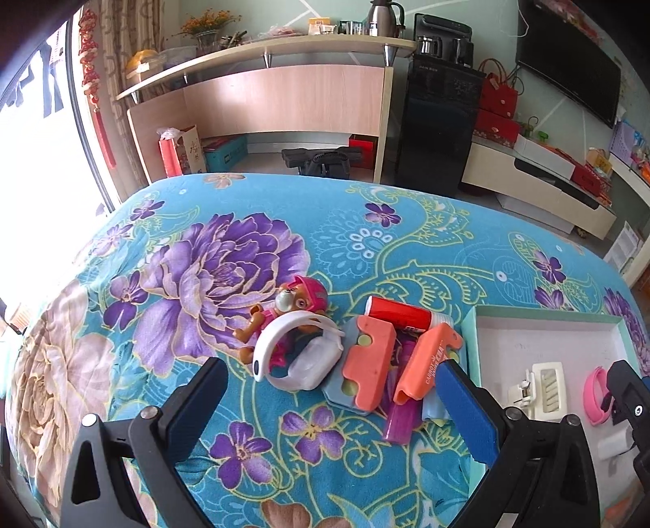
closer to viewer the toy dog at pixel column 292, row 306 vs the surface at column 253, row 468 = the surface at column 253, row 468
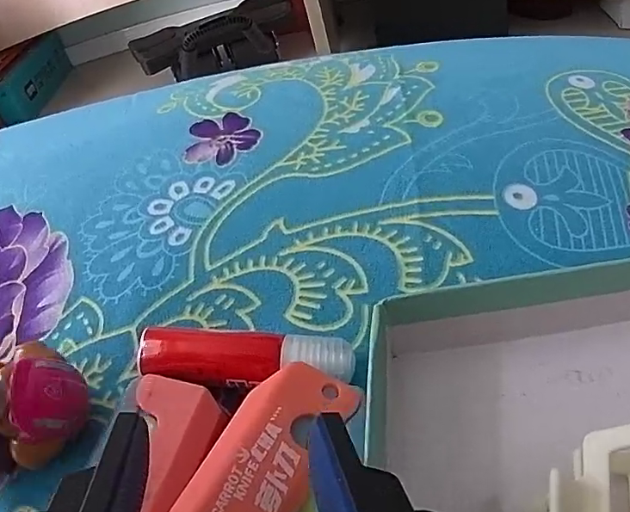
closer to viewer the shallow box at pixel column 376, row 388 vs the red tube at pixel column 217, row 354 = the shallow box
